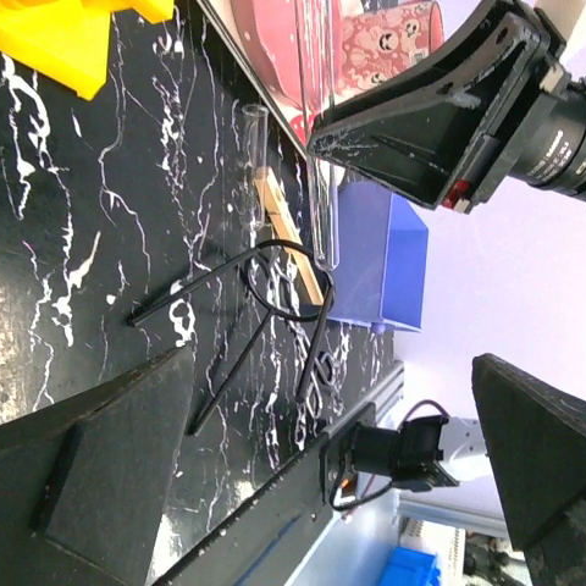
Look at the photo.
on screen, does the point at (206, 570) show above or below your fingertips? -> The point at (206, 570) appears below the fingertips in the photo.
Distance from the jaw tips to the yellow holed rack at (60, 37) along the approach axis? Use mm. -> Around 154 millimeters to go.
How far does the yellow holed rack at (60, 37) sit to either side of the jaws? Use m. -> From here, 0.131 meters to the left.
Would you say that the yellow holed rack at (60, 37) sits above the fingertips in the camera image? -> Yes.
